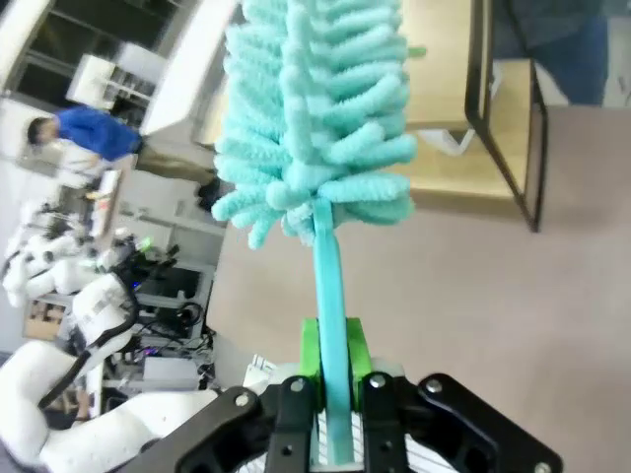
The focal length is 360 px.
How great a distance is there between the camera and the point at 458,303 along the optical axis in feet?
1.768

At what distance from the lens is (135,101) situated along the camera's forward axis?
4010 mm

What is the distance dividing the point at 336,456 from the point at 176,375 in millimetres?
2491

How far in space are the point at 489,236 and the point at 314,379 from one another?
0.499 meters

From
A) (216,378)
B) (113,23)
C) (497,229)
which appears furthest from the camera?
(113,23)

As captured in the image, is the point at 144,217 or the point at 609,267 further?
the point at 144,217

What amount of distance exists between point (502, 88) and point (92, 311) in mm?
972

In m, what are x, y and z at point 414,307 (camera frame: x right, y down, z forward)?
(0.170, 0.111, 0.591)

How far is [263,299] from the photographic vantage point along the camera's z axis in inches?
33.30

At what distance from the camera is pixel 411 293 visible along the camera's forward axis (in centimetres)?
60.0

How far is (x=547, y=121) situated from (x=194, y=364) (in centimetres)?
249.8

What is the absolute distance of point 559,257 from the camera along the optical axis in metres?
0.443

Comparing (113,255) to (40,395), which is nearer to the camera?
(40,395)

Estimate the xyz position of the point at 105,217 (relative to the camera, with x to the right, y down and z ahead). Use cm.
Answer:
(-126.4, -16.0, 186.5)

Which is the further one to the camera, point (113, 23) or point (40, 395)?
point (113, 23)

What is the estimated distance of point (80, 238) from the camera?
5.544 ft

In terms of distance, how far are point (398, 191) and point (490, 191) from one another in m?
0.310

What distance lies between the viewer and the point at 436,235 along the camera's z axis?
0.591 metres

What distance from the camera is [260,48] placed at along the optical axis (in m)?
0.137

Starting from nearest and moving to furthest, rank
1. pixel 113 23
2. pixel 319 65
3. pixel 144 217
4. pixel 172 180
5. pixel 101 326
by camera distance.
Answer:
pixel 319 65 → pixel 101 326 → pixel 144 217 → pixel 172 180 → pixel 113 23

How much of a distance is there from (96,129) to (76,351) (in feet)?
5.560

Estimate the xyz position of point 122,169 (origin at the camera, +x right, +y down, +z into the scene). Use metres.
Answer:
(-1.162, -0.445, 1.886)

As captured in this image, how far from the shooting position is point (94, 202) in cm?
212.8
